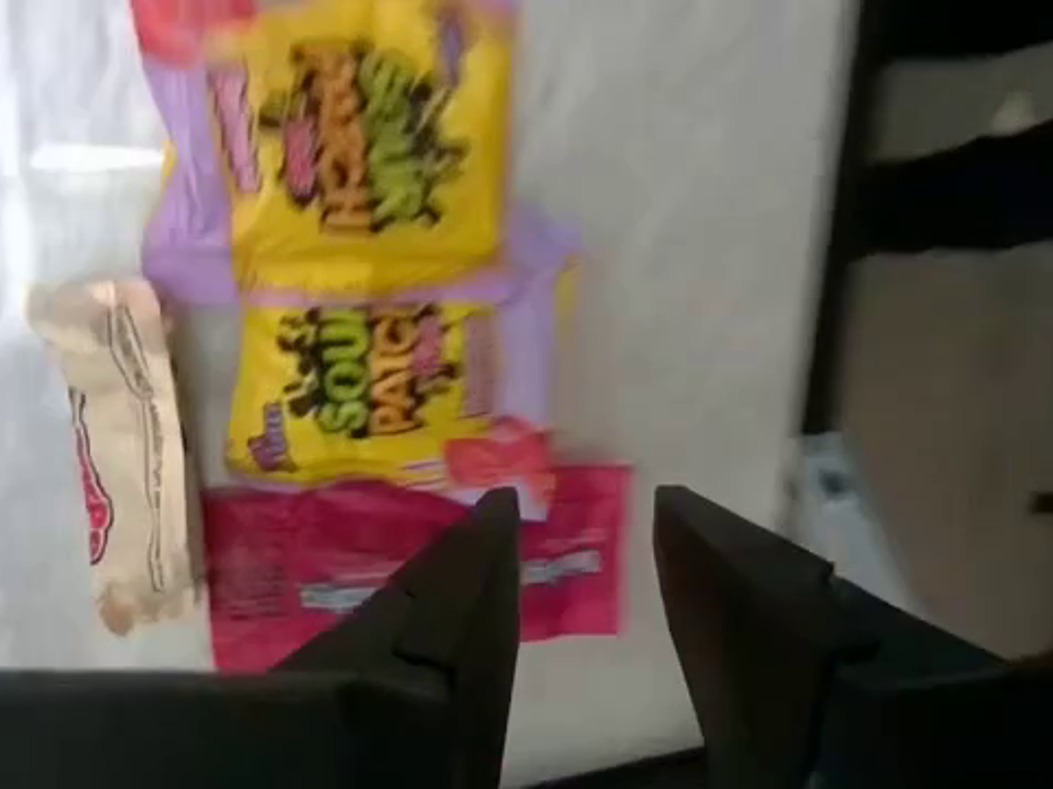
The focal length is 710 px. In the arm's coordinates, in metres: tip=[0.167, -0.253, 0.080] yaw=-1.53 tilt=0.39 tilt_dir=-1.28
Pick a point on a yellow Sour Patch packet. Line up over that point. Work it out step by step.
Yellow Sour Patch packet: pixel (367, 380)
Spot straight below the gripper: (455, 417)
Offset right in the image ≈ -0.021 m
Offset up in the image ≈ 0.011 m
Image right, in the arm's axes = (cos(yaw), sin(yaw)) = (cos(-1.53), sin(-1.53)) = (0.041, -0.999)
Image up, in the arm's axes = (-sin(yaw), cos(yaw)) = (0.999, 0.041)
Move = offset right × image right + offset up × image up = -0.021 × (0.041, -0.999) + 0.011 × (0.999, 0.041) = (0.010, 0.021) m
Target = tip + move = (0.167, -0.253) + (0.010, 0.021) = (0.177, -0.232) m
Length of the move = √(0.010² + 0.021²) = 0.023 m
Lined up before the move (within 0.02 m)? 0.023 ≥ 0.02, so no
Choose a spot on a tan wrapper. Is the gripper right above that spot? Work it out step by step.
Tan wrapper: pixel (99, 321)
Spot straight below the gripper: (455, 417)
Offset right in the image ≈ -0.072 m
Offset up in the image ≈ 0.027 m
Image right, in the arm's axes = (cos(yaw), sin(yaw)) = (cos(-1.53), sin(-1.53)) = (0.041, -0.999)
Image up, in the arm's axes = (-sin(yaw), cos(yaw)) = (0.999, 0.041)
Move = offset right × image right + offset up × image up = -0.072 × (0.041, -0.999) + 0.027 × (0.999, 0.041) = (0.024, 0.073) m
Target = tip + move = (0.167, -0.253) + (0.024, 0.073) = (0.191, -0.180) m
Length of the move = √(0.024² + 0.073²) = 0.077 m
Lined up (within 0.02 m)? 0.077 ≥ 0.02, so no
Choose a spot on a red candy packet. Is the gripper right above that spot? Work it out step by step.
Red candy packet: pixel (308, 549)
Spot straight below the gripper: (455, 417)
Offset right in the image ≈ -0.036 m
Offset up in the image ≈ -0.031 m
Image right, in the arm's axes = (cos(yaw), sin(yaw)) = (cos(-1.53), sin(-1.53)) = (0.041, -0.999)
Image up, in the arm's axes = (-sin(yaw), cos(yaw)) = (0.999, 0.041)
Move = offset right × image right + offset up × image up = -0.036 × (0.041, -0.999) + (-0.031) × (0.999, 0.041) = (-0.032, 0.035) m
Target = tip + move = (0.167, -0.253) + (-0.032, 0.035) = (0.135, -0.218) m
Length of the move = √((-0.032)² + 0.035²) = 0.047 m
Lined up (within 0.02 m)? 0.047 ≥ 0.02, so no
